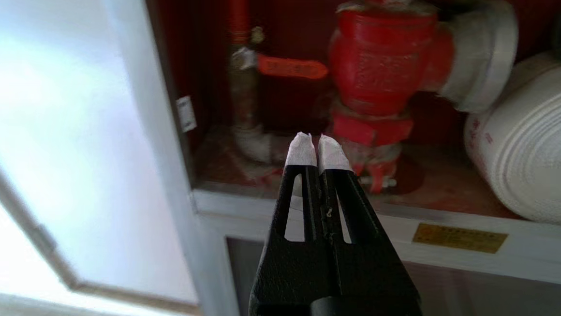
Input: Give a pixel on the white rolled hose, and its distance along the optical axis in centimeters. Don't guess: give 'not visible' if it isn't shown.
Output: (539, 147), 30 cm
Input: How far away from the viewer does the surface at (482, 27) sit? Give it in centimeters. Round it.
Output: 27 cm or so.
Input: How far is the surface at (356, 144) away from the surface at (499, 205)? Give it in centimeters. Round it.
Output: Somewhere around 18 cm.
